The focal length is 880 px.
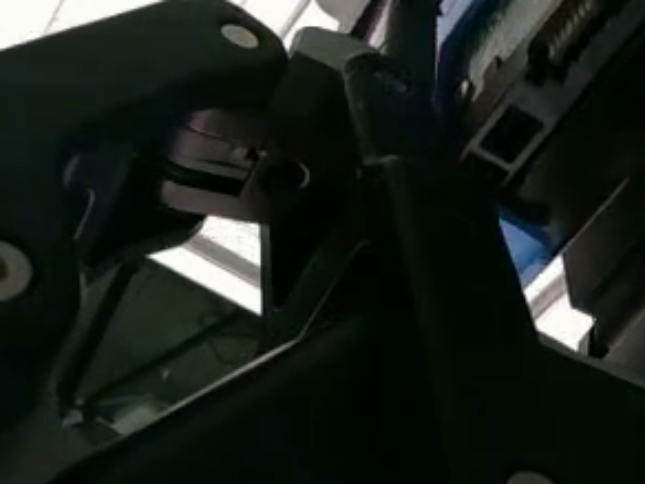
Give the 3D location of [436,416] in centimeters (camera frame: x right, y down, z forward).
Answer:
(0.9, 1.3, 6.9)

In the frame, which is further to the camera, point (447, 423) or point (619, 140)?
point (619, 140)

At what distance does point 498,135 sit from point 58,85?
0.179 feet

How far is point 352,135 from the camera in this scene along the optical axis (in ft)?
0.346

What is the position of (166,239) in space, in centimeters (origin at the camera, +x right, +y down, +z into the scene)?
(-1.7, -0.1, 10.5)

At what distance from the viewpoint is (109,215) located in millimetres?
98

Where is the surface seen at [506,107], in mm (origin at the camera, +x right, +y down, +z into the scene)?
(24, -17, 112)

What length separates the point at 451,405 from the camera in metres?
0.070

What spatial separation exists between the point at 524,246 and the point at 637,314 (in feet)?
0.058

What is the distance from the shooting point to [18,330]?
2.65 inches

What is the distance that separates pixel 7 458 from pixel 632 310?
8.2 cm

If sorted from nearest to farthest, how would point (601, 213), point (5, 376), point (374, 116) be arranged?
1. point (5, 376)
2. point (374, 116)
3. point (601, 213)

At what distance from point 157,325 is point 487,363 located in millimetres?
1386

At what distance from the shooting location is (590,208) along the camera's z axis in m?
0.117

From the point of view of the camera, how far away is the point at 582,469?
0.070 meters

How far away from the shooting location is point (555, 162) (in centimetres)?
11.4

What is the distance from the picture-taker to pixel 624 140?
112 mm

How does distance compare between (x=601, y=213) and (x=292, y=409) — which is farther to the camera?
(x=601, y=213)

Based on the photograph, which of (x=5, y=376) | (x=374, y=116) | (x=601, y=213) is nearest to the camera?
(x=5, y=376)

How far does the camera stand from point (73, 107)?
0.285 feet

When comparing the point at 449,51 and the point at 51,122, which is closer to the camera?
the point at 51,122

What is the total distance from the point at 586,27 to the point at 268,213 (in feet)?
0.150
